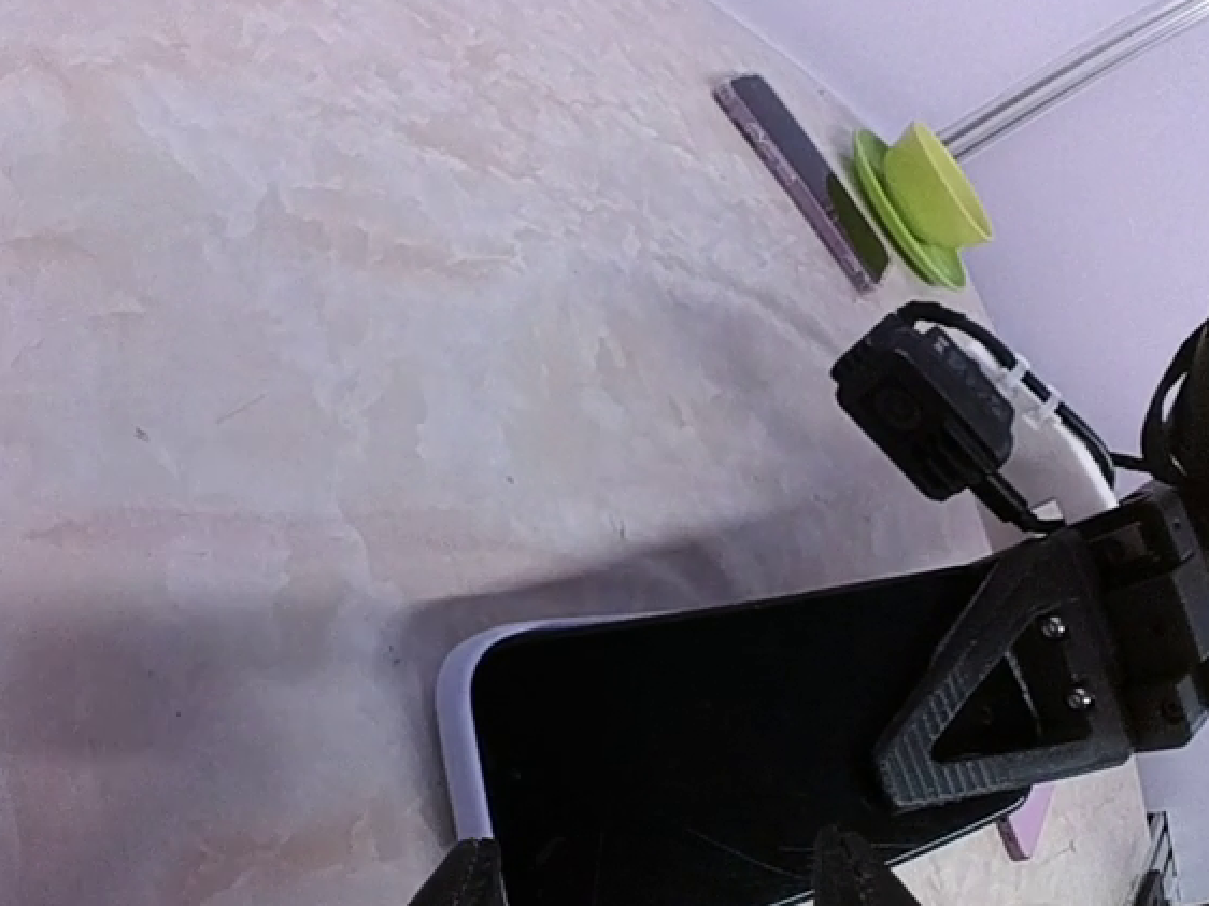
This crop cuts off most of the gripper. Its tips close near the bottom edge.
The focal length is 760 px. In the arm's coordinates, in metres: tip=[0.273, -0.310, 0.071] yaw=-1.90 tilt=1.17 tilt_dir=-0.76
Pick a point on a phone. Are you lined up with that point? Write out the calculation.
Phone: at (655, 767)
Going straight down, the gripper lands at: (434, 874)
Offset right in the image ≈ 0.034 m
Offset up in the image ≈ 0.023 m
Image right, in the arm's axes = (cos(yaw), sin(yaw)) = (cos(-1.90), sin(-1.90)) = (-0.323, -0.946)
Image up, in the arm's axes = (-sin(yaw), cos(yaw)) = (0.946, -0.323)
Move = offset right × image right + offset up × image up = 0.034 × (-0.323, -0.946) + 0.023 × (0.946, -0.323) = (0.011, -0.040) m
Goal = tip + move = (0.273, -0.310) + (0.011, -0.040) = (0.284, -0.350) m
Distance to move = √(0.011² + (-0.040)²) = 0.041 m
Lined up (within 0.02 m)? 0.041 ≥ 0.02, so no
